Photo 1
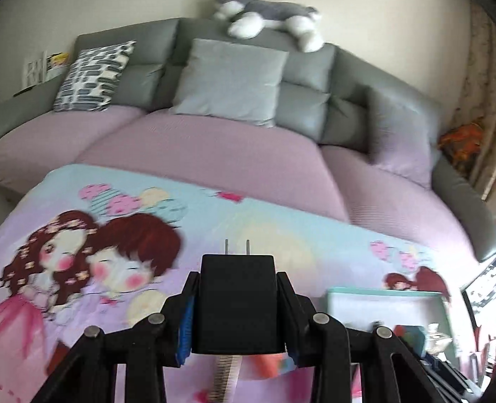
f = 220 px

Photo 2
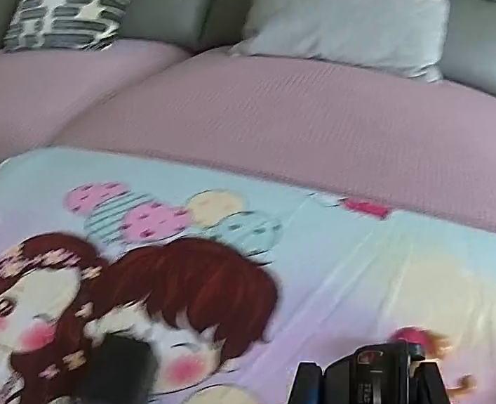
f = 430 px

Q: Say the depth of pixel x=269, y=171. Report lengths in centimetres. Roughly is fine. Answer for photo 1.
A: 55 cm
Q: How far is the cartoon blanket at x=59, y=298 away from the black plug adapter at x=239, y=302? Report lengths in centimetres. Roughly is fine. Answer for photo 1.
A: 28 cm
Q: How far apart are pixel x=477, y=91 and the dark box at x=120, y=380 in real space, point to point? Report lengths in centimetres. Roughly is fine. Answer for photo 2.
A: 86 cm
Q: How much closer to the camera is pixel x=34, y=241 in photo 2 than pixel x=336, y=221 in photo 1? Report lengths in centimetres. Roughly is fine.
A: 7 cm
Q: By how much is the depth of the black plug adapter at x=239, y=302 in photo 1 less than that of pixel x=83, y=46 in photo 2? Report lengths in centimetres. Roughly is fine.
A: 86 cm
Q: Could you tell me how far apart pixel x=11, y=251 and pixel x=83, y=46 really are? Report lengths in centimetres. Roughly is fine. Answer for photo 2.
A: 74 cm
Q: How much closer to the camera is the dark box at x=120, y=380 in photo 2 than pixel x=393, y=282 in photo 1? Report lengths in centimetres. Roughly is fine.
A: 9 cm
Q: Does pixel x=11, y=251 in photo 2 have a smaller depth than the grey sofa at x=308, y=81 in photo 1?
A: yes
